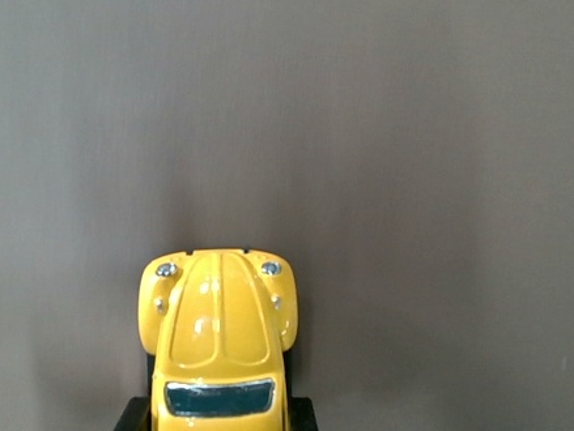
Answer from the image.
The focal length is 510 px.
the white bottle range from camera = Can't see any white bottle.
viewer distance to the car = 5.4 inches.
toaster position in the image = Toaster not visible.
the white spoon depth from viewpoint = Not in the image.
